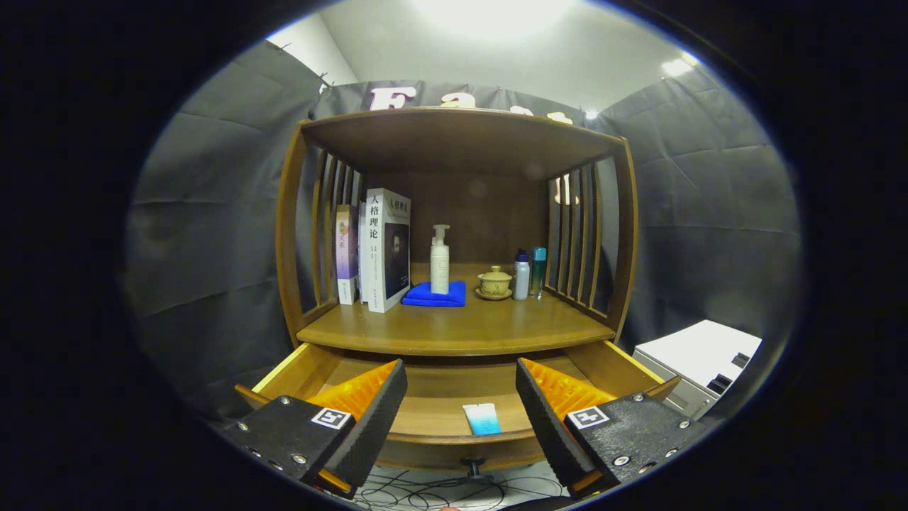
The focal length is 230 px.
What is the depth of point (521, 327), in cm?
38.3
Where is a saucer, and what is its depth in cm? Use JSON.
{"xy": [486, 297], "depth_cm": 53.8}
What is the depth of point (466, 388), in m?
0.354
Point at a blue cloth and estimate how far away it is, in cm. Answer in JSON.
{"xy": [421, 297], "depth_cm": 49.5}
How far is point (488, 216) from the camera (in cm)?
63.4
